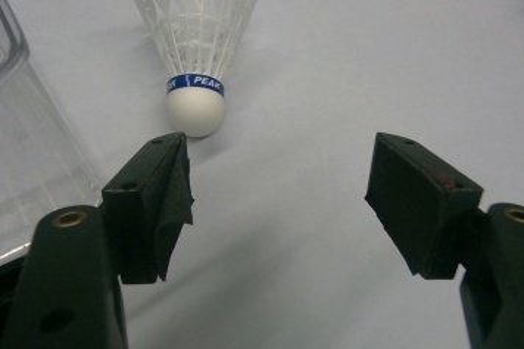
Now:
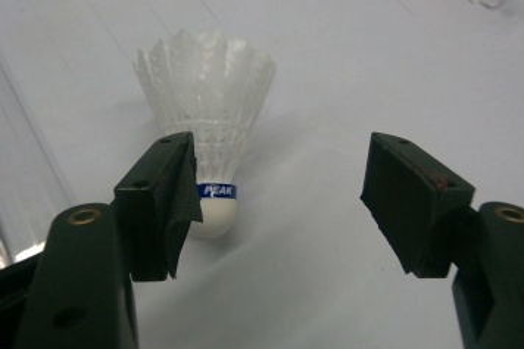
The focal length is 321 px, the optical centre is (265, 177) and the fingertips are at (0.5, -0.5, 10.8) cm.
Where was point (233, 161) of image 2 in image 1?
[221, 64]
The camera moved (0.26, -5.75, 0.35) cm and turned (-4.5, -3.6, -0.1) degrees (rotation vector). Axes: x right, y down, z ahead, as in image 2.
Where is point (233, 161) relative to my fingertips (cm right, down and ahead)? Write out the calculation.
In image 1: (221, 64)
Lens distortion: small
With the camera's turn undone = (221, 64) rotated by (4.5, 3.6, 0.1) degrees = (241, 36)
Parallax in y = 36 − 161 = -125 px
Pixels from centre = 36 − 177 = -141 px
Depth = (focal length × move down − pixels from centre × move ahead) / parallax = (321 × (-5.75) − (-141) × 0.35) / (-125) = (-1845.75 − (-49.35)) / (-125) = -1796.4 / (-125) = 14.4 cm
Right of the camera = (x − centre x) × depth / focal length = (233 − 265) × 14.4 / 321 = -1.4 cm
Down from the camera = (y − centre y) × depth / focal length = (161 − 177) × 14.4 / 321 = -0.7 cm
From the fingertips = (right, down, depth) − fingertips = (-1.4, -0.7, 14.4) − (0.5, -0.5, 10.8) = (-1.9, -0.2, 3.6) cm
Between the fingers? no
